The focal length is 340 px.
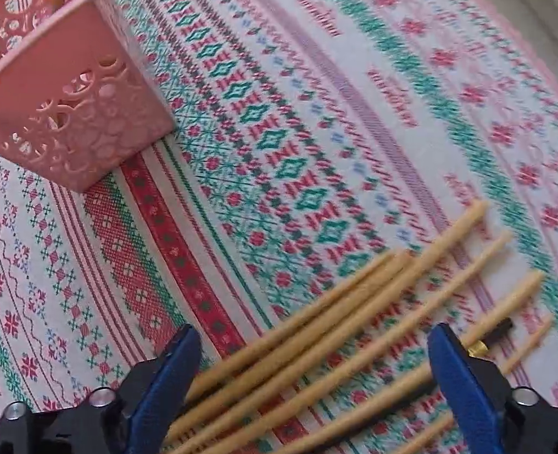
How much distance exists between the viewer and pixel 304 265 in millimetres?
153

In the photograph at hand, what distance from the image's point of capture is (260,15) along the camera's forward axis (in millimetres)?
180

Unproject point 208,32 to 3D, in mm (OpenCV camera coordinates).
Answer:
(-45, -118, 180)

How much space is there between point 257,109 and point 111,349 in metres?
0.144

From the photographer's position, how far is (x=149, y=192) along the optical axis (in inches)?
6.45

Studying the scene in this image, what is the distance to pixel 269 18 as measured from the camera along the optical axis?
0.179 m

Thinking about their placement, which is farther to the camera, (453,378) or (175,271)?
(175,271)

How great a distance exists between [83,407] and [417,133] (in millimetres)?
180

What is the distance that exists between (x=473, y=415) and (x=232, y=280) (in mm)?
115

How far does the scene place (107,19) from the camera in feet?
0.277

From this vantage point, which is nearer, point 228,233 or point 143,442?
point 143,442

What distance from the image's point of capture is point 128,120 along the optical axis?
5.47 inches

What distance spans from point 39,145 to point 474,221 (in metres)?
0.205

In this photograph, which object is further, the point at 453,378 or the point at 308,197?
the point at 308,197

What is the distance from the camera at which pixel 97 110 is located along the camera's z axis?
4.72 inches

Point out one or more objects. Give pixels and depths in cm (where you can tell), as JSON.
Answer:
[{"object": "gold band", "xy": [478, 349]}, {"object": "pink perforated basket", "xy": [60, 102], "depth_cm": 10.2}, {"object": "patterned tablecloth", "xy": [318, 102], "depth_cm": 16.7}]

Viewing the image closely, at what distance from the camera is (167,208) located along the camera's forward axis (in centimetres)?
16.2

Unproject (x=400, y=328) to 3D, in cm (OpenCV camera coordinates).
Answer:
(5.5, 4.6, 14.3)
